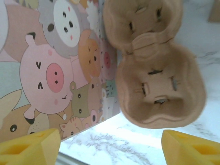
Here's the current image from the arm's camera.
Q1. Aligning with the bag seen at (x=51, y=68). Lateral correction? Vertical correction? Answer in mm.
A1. Left 53 millimeters; up 33 millimeters

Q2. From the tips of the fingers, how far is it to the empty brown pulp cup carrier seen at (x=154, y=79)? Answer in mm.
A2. Approximately 142 millimeters

